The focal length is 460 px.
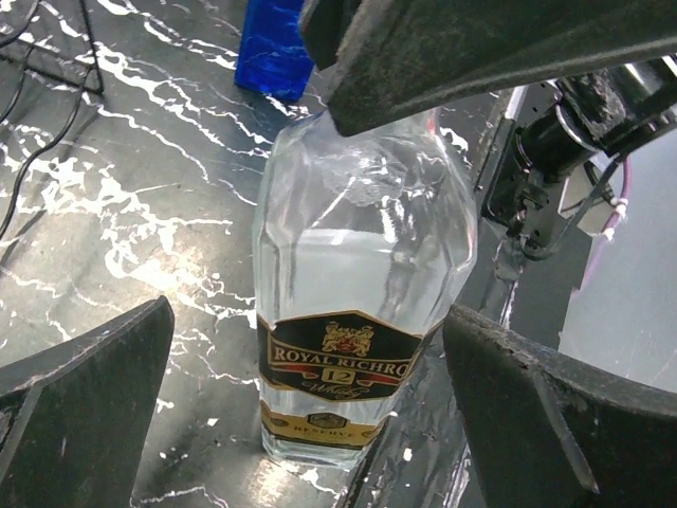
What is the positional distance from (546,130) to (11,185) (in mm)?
437

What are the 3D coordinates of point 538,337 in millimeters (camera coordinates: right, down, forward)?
(170, 71, 399)

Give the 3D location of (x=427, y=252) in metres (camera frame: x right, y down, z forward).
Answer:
(0.024, 0.000, 0.128)

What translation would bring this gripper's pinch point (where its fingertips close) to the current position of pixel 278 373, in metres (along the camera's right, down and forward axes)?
(-0.011, 0.025, 0.021)

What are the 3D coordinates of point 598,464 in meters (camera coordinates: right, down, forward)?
(0.039, 0.032, 0.071)

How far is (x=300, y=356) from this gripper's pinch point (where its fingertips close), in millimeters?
18

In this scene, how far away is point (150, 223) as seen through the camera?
31.9cm

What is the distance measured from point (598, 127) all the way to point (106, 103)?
15.16 inches

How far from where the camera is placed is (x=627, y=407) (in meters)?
0.069

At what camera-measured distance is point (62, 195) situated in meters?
0.305

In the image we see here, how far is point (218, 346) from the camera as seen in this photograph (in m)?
0.306

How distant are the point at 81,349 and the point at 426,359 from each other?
0.968 feet

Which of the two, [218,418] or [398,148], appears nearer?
[398,148]

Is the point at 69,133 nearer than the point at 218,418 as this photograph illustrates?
No

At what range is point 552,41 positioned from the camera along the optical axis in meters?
0.095

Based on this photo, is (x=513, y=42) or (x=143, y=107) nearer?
(x=513, y=42)

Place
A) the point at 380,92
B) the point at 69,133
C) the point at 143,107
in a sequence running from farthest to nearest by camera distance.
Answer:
1. the point at 143,107
2. the point at 69,133
3. the point at 380,92

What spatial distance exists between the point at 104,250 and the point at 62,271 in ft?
0.095

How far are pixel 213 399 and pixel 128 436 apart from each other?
0.188 metres

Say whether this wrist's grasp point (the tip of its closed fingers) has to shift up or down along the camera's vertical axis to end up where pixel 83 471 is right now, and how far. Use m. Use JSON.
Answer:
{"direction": "down", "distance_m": 0.027}

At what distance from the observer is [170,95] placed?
36.1cm

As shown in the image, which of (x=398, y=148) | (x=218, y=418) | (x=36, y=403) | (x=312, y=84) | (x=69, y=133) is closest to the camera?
(x=36, y=403)

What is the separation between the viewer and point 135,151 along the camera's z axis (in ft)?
1.096

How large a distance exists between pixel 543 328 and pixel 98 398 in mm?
383

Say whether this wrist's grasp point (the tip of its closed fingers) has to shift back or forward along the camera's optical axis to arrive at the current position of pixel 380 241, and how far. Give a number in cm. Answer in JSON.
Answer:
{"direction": "back", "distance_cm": 2.5}

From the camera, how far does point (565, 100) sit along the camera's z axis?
0.412 m

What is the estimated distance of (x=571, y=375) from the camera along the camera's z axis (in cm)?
8.9
